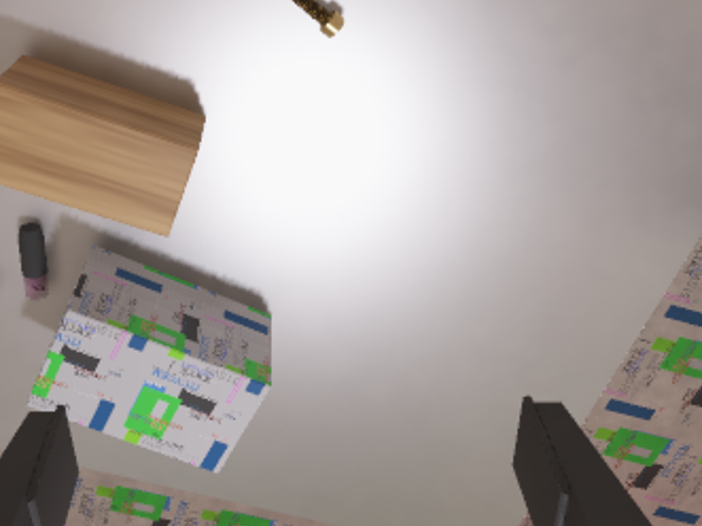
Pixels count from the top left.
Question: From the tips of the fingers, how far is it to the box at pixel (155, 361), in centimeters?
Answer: about 28.1 centimeters

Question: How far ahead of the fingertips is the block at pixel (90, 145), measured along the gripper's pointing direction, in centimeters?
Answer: about 23.4 centimeters

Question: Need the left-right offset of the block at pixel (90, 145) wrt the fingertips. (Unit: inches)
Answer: left 3.5 inches

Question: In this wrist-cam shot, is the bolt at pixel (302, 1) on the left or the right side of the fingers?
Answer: right

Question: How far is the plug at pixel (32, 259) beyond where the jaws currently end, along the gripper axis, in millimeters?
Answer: about 262 millimeters

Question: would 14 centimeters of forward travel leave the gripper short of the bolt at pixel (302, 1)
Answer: yes

